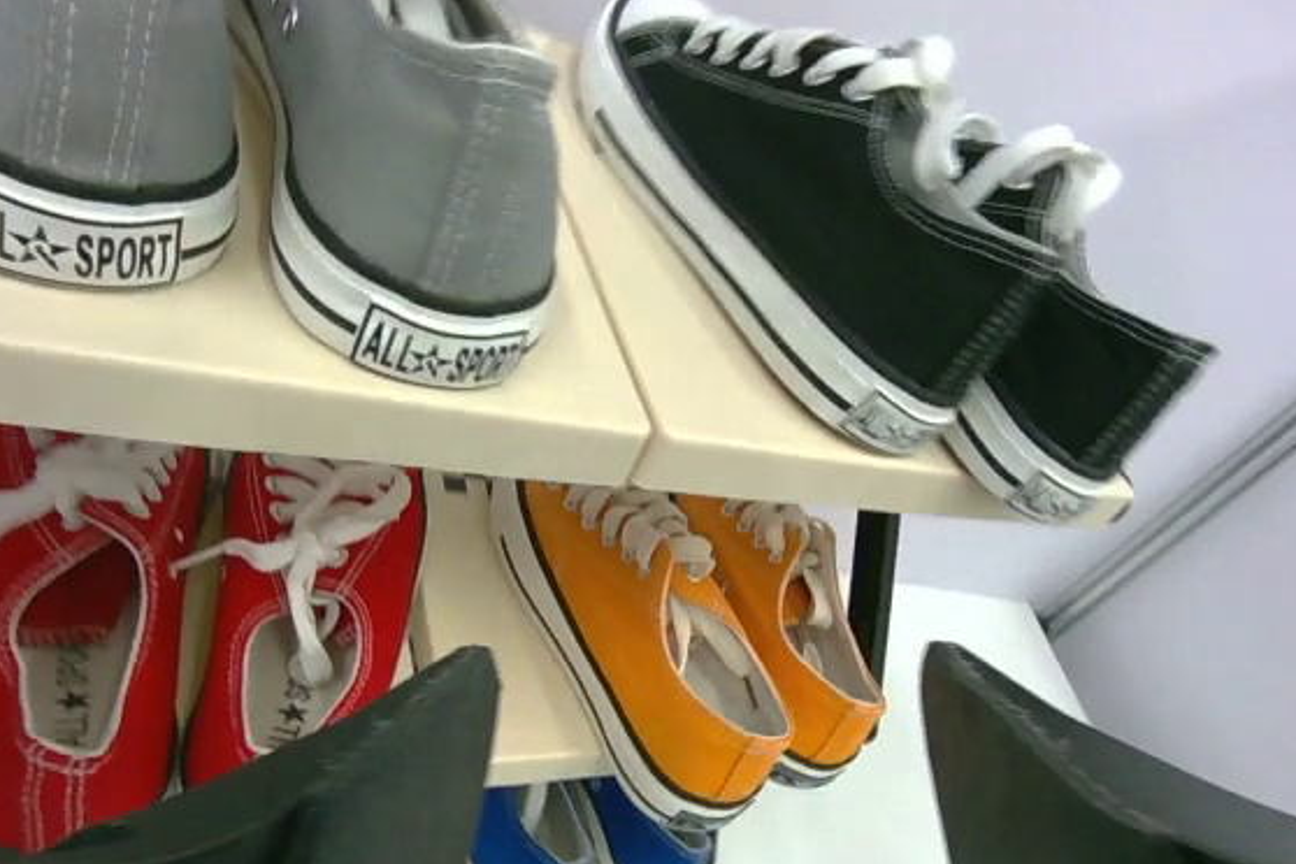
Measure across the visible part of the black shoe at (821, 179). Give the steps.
Physical span ≈ 10.0 cm
Opposite edges: (700, 274), (944, 84)
Span in the image = sqrt((944 - 700)^2 + (274 - 84)^2) = 309 px
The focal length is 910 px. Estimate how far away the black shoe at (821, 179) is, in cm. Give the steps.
Depth = focal length * physical span / span in the image = 910 * 10.0 / 309 = 29.4 cm
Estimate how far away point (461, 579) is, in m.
0.45
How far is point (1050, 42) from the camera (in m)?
0.56
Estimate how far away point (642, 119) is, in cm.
33.3
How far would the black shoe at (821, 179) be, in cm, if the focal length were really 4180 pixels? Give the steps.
Depth = focal length * physical span / span in the image = 4180 * 10.0 / 309 = 135.3 cm
